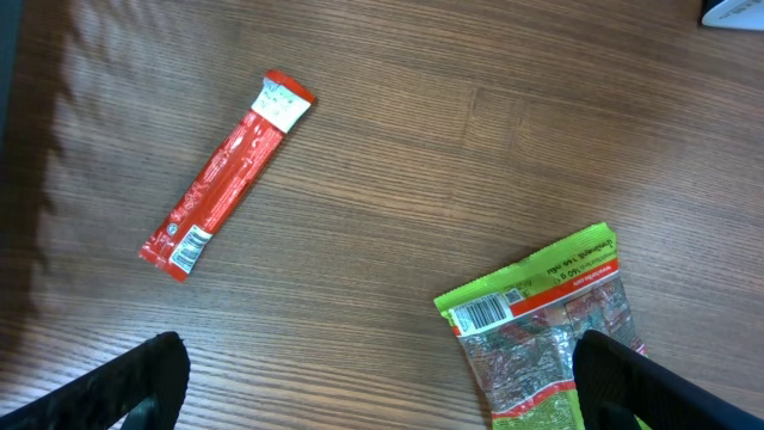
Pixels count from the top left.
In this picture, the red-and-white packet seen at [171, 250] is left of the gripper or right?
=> left
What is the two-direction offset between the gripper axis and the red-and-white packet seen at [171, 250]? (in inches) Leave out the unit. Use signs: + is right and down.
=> (-5.5, 2.3)
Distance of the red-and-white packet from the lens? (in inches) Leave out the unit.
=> 10.0
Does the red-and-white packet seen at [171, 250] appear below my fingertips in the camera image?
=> no
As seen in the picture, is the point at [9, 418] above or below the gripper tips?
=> below
